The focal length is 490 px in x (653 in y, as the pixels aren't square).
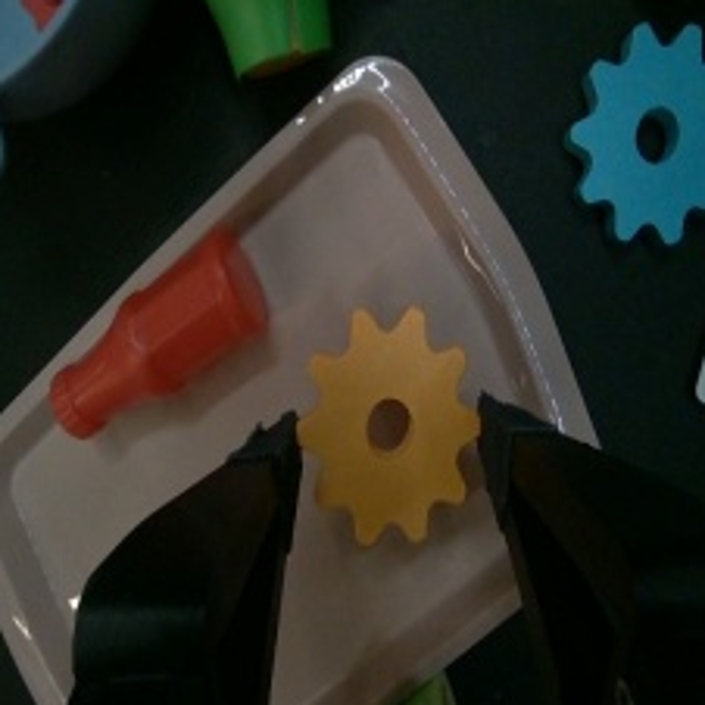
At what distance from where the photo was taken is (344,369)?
125mm

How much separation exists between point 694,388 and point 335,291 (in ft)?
0.399

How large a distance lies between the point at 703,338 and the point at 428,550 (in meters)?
0.105

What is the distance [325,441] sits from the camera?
0.125 metres

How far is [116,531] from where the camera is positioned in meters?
0.182

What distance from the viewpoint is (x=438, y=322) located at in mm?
164

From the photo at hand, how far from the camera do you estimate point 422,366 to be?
4.87 inches

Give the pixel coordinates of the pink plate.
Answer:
[116, 494]

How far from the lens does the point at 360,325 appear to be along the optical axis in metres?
0.125

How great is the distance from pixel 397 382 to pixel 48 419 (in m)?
0.137

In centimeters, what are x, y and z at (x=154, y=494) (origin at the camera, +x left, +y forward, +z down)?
(7.2, 17.9, 3.9)

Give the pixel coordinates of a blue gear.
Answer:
(659,132)

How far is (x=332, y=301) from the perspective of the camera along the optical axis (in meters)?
0.168

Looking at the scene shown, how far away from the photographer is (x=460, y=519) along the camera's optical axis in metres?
0.166

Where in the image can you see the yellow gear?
(391, 432)

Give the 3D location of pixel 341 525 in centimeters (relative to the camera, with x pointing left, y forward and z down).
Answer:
(0.4, 17.1, 4.6)
